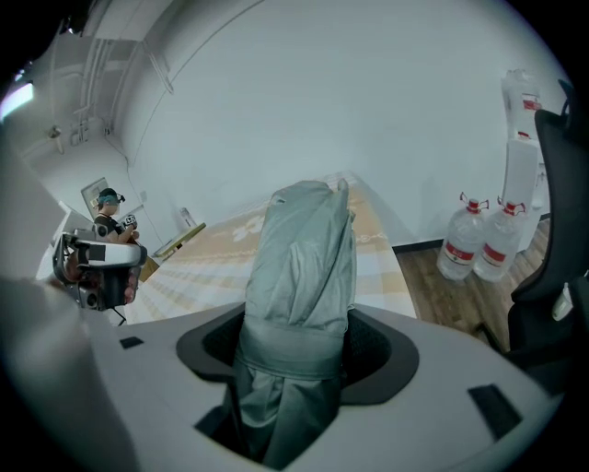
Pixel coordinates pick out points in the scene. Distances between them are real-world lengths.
what is distance between the point at [316, 124] and the point at [261, 206]
Reply in plain English. -> distance from the point at [316, 124] to the point at [261, 206] is roughly 56.9 cm
Estimate the camera's range to the point at [233, 173]. Reply in plain English. -> Measured from the camera, the point at [233, 173] is 101.2 cm away.
What's the z-distance of the point at [390, 253] from the camera? Reply in plain English. -> The point at [390, 253] appears at a camera distance of 17.5 cm.
How much distance separates the camera from the point at [209, 255]? Reply in plain English. -> The z-distance from the camera to the point at [209, 255] is 43.7 cm.
Let me know the depth of the point at [381, 276]. Reply in plain English. -> Measured from the camera, the point at [381, 276] is 15.3 cm away.
